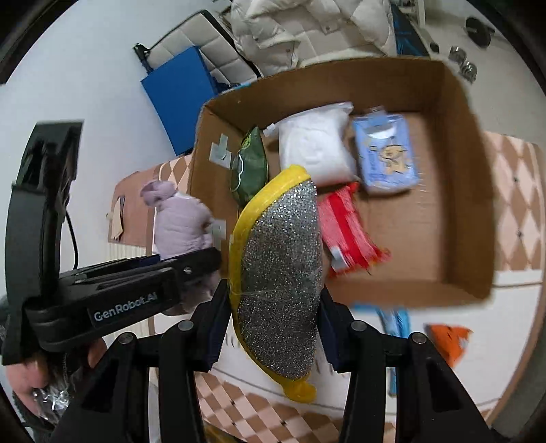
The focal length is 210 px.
camera to the blue strip package located at (392, 317) distance pls
Report lengths in centimeters. Round it. -> about 21 cm
Need depth of the green bag located at (248, 167) from the camera. Report lengths in centimeters. Round it. -> about 27 cm
Of the two, the lilac roll located at (180, 222) and pixel (114, 148), which one is farther back? -> pixel (114, 148)
Out of pixel (329, 186) and pixel (290, 246), which is closer in? -> pixel (290, 246)
Say the depth of pixel (305, 163). Report lengths in centimeters. Round it. -> about 24 cm
Is the camera more than 50 cm away from pixel (427, 191)? (Y/N) -> N
Need depth of pixel (339, 350) from the camera. Report lengths in centimeters. Round it. -> about 7 cm
Distance between the blue strip package located at (392, 317) and the green bag located at (248, 167) please
Report lengths in centimeters. Round it. -> about 27 cm
